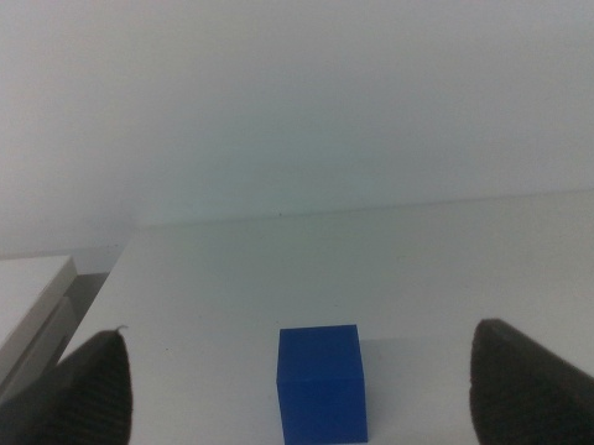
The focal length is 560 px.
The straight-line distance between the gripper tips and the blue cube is 20.5 centimeters.
